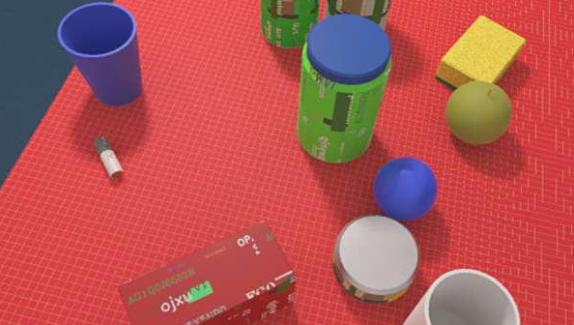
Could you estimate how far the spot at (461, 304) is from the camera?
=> Around 0.509 m.
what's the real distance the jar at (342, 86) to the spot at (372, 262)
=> Around 0.170 m.
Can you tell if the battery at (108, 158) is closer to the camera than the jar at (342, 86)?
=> No.
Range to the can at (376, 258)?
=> Around 0.530 m.
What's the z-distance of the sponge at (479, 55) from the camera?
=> Around 0.671 m.
